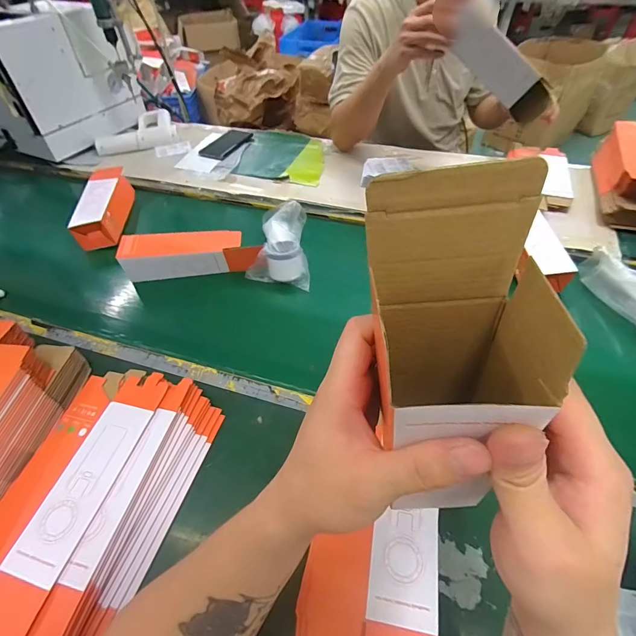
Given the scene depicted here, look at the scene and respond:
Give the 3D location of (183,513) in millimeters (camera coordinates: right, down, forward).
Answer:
(-150, 219, 407)

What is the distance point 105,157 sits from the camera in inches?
36.51

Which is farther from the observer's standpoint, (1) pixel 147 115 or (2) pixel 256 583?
(1) pixel 147 115

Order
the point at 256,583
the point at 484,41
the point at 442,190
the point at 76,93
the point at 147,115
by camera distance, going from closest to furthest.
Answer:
the point at 442,190
the point at 256,583
the point at 484,41
the point at 76,93
the point at 147,115

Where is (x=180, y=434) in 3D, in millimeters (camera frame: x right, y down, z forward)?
(-163, 139, 433)

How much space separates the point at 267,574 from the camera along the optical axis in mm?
228

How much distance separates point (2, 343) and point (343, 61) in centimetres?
87.8

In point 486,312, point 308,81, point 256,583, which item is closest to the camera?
point 486,312

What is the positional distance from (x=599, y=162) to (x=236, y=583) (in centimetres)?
97.7

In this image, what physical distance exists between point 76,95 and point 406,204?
1.075 meters

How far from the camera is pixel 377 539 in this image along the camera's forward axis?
13.92 inches

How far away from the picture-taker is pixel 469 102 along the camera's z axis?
104.3 centimetres

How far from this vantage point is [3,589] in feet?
1.082

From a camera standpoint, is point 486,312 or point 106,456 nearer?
point 486,312

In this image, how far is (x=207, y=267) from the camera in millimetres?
645

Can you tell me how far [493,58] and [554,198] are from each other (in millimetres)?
297

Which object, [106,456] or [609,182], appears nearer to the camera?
[106,456]

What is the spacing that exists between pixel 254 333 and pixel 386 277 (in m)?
0.641

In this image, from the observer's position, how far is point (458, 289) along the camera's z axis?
0.550 feet

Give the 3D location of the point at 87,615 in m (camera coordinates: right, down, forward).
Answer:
(-0.209, 0.269, 0.329)

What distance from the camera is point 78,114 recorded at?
2.903 ft

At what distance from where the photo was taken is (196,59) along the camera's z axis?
2.281 meters

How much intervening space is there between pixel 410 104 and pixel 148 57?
1658 mm
